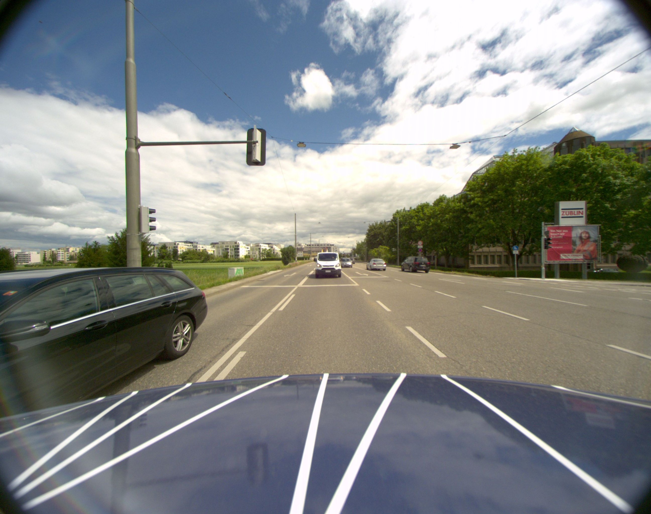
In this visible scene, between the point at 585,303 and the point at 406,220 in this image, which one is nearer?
the point at 585,303

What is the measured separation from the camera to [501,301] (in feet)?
27.3

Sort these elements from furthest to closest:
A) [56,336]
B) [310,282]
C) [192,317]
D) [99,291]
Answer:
[310,282]
[192,317]
[99,291]
[56,336]

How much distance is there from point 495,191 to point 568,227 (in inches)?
477

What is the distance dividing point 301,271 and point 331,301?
17.8 m

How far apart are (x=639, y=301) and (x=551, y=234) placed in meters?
14.1

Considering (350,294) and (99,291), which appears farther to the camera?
(350,294)

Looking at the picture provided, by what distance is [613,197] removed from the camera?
21.3 meters

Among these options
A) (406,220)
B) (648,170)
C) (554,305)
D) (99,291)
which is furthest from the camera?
(406,220)

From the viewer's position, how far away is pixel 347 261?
3604cm

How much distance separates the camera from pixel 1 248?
21782 mm

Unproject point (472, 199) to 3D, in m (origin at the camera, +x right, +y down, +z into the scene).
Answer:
(19.27, -7.96, 30.21)

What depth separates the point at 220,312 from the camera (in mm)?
7187

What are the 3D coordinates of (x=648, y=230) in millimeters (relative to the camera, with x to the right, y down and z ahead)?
(26894, -2472, 19117)

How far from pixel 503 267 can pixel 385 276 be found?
35471mm

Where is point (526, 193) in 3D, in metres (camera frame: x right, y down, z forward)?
(21.21, -6.97, 24.23)

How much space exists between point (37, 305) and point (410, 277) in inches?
746

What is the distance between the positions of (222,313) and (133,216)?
4177mm

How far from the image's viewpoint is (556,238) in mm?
19592

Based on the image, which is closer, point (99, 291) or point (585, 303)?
point (99, 291)

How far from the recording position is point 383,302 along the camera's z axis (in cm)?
821

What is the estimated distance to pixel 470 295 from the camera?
9787 mm

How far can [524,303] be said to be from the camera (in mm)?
8001
